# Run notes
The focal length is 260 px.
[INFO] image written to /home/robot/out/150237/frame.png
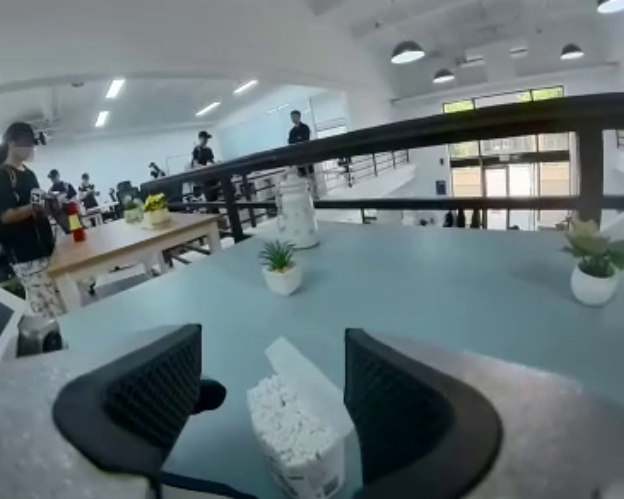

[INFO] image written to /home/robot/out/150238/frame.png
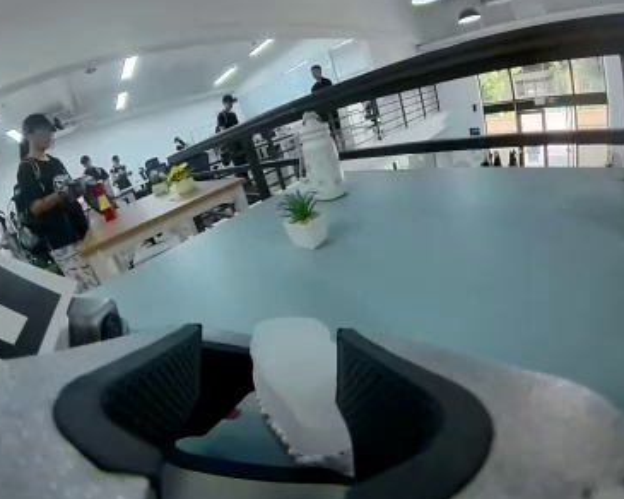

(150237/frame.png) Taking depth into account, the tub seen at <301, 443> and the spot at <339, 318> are 0.23 metres apart.
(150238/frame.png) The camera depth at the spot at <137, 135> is 5.04 metres.
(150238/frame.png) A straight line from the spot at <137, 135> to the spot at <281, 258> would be 6.81 metres long.
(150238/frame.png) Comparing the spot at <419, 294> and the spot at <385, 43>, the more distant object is the spot at <385, 43>.
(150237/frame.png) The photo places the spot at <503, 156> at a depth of 5.31 metres.
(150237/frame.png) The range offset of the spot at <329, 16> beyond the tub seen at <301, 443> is 3.50 metres.
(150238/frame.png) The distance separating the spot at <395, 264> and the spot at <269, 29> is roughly 3.65 metres.
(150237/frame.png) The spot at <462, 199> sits 0.65 metres from the camera.
